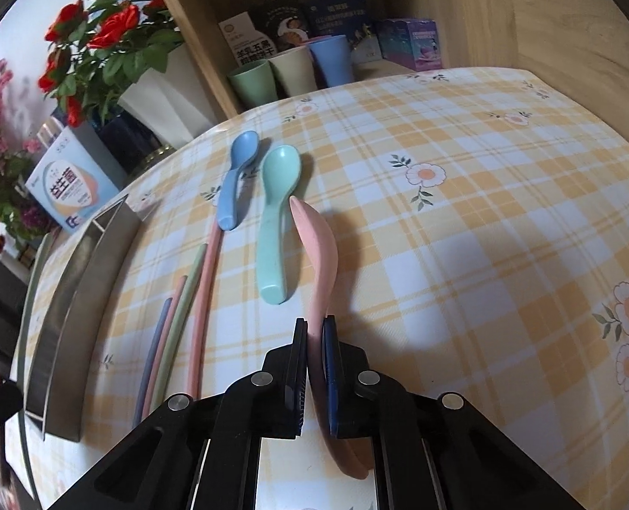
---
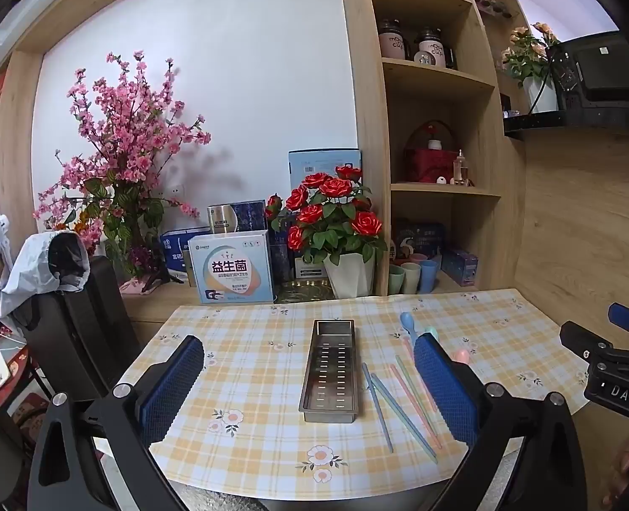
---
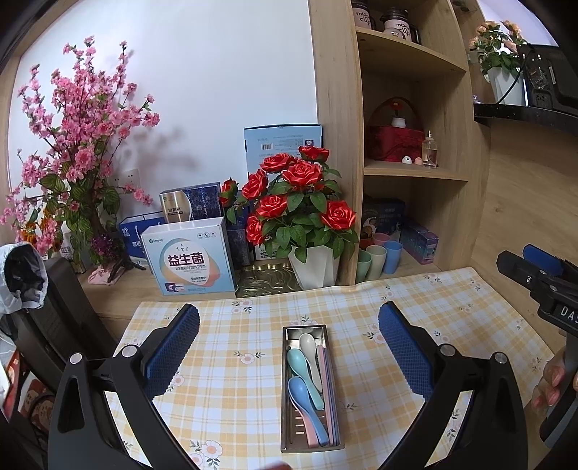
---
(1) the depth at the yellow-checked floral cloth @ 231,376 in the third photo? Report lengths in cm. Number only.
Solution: 39.1
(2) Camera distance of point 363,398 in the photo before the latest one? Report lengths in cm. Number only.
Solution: 42.6
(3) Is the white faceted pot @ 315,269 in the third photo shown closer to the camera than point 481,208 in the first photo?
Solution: No.
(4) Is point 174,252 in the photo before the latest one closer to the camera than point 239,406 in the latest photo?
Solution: No.
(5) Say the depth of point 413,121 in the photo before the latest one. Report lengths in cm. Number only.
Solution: 91.3
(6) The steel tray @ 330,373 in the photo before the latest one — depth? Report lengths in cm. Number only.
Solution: 47.1
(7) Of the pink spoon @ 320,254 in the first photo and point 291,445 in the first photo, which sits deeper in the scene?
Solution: pink spoon @ 320,254 in the first photo
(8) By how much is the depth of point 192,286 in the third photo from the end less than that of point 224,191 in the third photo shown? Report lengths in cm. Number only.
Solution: 39.6
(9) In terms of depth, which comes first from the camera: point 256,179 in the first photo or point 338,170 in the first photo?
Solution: point 338,170 in the first photo
